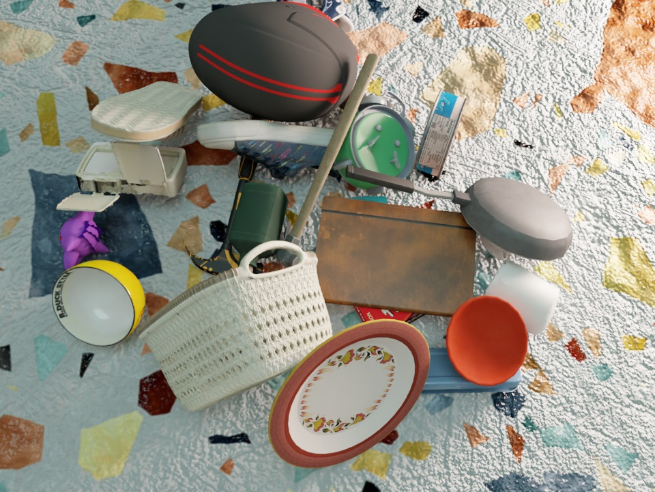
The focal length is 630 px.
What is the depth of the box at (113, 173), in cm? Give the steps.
Opposite edges: (57, 208), (184, 151)
True size parallel to the image plane ≈ 20.1 cm
Size in pixels = √((184 - 57)² + (208 - 151)²) = 139 px
Distance = focal length · true size / size in pixels = 630 · 20.1 / 139 = 91.1 cm
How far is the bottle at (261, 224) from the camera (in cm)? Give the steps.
Opposite edges: (258, 182), (241, 258)
True size parallel to the image plane ≈ 11.2 cm
Size in pixels = √((258 - 241)² + (258 - 182)²) = 78 px
Distance = focal length · true size / size in pixels = 630 · 11.2 / 78 = 90.5 cm
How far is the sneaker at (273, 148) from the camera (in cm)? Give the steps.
Opposite edges: (197, 138), (324, 153)
True size parallel to the image plane ≈ 19.4 cm
Size in pixels = √((324 - 197)² + (153 - 138)²) = 128 px
Distance = focal length · true size / size in pixels = 630 · 19.4 / 128 = 95.5 cm
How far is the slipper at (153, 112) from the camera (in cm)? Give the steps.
Opposite edges: (94, 129), (201, 93)
True size parallel to the image plane ≈ 16.6 cm
Size in pixels = √((201 - 94)² + (129 - 93)²) = 113 px
Distance = focal length · true size / size in pixels = 630 · 16.6 / 113 = 92.5 cm
